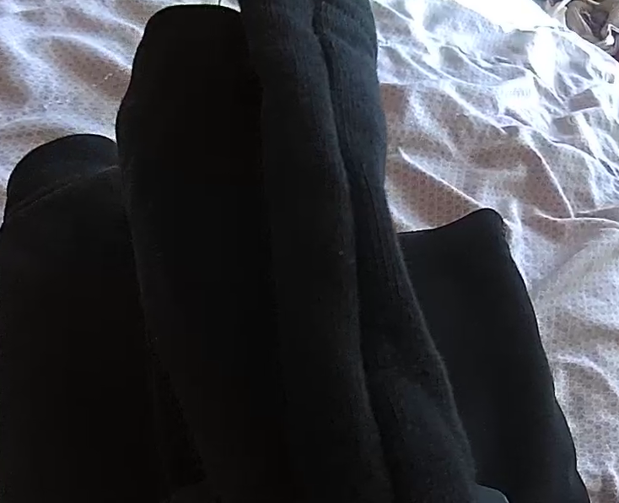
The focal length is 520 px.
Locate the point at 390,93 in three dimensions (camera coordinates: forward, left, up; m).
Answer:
(0.316, -0.050, 0.101)

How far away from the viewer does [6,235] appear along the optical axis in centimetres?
15.9

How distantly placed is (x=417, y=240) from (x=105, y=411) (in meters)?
0.152

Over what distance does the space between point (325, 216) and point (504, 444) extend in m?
0.139

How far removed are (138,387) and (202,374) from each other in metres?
0.067

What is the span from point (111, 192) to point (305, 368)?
115 mm

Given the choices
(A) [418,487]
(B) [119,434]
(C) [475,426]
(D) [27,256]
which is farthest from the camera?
(C) [475,426]

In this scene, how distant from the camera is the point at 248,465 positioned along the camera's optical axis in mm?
72

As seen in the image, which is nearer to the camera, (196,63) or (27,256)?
(196,63)

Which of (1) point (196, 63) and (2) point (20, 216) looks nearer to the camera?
(1) point (196, 63)

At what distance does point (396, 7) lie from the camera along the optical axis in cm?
45.1

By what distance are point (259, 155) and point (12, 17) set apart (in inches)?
12.16

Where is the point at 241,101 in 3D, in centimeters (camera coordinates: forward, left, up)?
(8.8, 1.2, 2.6)

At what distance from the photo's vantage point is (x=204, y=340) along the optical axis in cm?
8.0

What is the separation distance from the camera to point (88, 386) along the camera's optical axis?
0.445ft

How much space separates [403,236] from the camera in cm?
23.3

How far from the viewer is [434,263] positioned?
8.77 inches

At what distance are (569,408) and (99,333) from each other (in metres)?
0.213

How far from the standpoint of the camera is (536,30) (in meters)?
0.503

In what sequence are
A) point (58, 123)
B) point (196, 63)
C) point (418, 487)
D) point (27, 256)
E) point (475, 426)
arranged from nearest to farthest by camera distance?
point (418, 487)
point (196, 63)
point (27, 256)
point (475, 426)
point (58, 123)

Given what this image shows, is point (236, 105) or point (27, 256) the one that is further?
point (27, 256)

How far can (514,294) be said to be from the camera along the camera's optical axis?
20.9 centimetres

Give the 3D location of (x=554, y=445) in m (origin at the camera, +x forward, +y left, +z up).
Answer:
(0.172, -0.094, -0.072)
